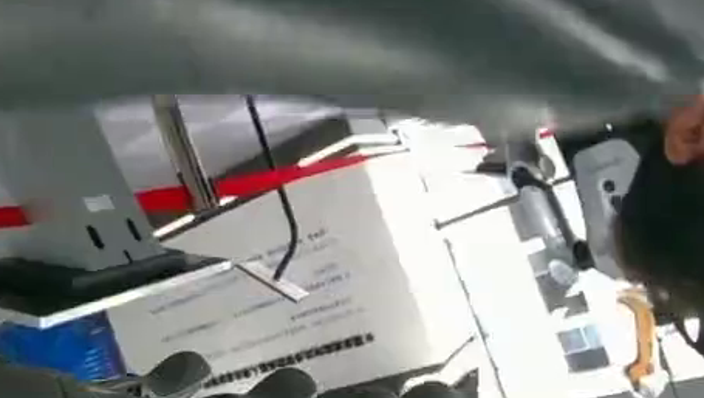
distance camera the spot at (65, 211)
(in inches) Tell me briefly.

From the lens, the spot at (65, 211) is about 44 in away.

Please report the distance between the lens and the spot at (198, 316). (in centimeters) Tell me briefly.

The range from the camera to the spot at (198, 316) is 590 cm.

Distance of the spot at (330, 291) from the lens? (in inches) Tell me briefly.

The depth of the spot at (330, 291) is 215 in.

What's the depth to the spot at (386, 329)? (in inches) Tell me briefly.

The distance from the camera to the spot at (386, 329) is 209 in.

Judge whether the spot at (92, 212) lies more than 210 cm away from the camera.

No.

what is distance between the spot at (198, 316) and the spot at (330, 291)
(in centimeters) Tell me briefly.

The spot at (330, 291) lies at a distance from the spot at (198, 316) of about 131 cm.

